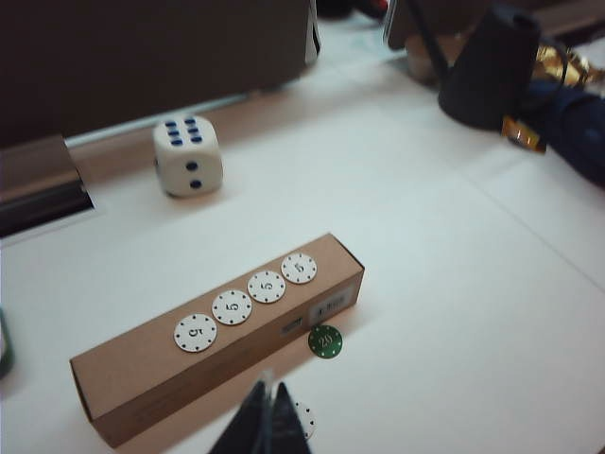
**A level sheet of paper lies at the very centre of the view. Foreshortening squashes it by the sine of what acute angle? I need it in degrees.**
49

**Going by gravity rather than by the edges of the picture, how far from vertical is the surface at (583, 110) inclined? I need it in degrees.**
46

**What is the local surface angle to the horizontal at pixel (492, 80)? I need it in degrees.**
82

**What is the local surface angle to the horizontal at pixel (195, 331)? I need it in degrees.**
1

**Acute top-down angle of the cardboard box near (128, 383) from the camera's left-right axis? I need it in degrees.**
34

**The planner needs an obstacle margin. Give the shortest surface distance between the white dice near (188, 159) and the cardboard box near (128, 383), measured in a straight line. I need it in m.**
0.19

